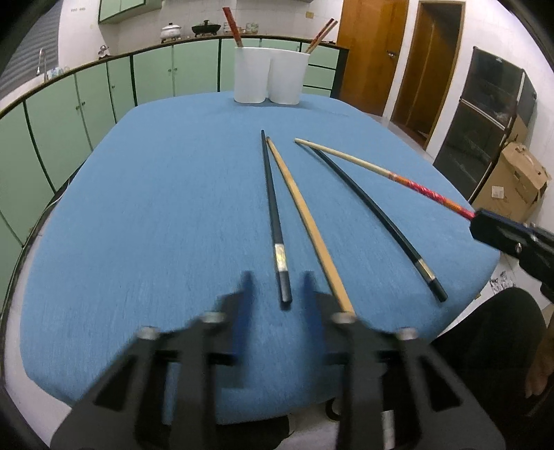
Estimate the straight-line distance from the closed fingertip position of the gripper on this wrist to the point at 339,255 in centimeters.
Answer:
4.9

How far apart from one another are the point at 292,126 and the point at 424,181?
21.7 cm

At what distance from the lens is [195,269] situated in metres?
0.13

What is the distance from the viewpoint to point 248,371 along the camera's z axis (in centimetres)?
9.0

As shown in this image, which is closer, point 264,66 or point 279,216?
point 279,216

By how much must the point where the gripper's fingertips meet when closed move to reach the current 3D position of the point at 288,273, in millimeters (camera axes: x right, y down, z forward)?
(6, -6, -1)

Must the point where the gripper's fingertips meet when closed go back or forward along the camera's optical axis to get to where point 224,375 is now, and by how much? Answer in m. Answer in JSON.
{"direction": "back", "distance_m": 0.043}

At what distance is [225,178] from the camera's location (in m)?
0.19

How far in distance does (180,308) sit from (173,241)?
0.171 ft

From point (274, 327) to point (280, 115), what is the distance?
33.5 cm

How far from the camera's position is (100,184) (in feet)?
0.58

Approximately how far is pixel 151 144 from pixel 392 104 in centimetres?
307.8

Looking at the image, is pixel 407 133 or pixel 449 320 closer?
pixel 449 320

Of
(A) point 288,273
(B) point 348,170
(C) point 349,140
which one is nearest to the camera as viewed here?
(A) point 288,273

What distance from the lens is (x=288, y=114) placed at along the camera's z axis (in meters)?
0.34

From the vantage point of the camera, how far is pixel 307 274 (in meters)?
0.13

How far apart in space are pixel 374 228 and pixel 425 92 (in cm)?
321.6

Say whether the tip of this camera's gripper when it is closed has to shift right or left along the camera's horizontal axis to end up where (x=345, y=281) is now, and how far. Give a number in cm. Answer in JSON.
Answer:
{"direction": "right", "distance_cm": 4.5}

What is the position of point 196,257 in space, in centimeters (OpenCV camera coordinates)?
(-5.4, 2.0, 13.3)

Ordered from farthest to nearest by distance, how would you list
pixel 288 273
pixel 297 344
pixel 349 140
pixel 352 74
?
pixel 352 74
pixel 349 140
pixel 288 273
pixel 297 344

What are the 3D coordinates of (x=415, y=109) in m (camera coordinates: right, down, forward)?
(1.909, -1.645, 2.169)

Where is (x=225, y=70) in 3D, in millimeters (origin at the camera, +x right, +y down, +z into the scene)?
(-488, -1454, 1544)

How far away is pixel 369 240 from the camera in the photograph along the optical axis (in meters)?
0.16

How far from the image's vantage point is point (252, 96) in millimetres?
372

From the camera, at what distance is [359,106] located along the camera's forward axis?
2.38 meters

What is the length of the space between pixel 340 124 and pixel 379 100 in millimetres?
2803

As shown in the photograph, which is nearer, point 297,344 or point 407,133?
point 297,344
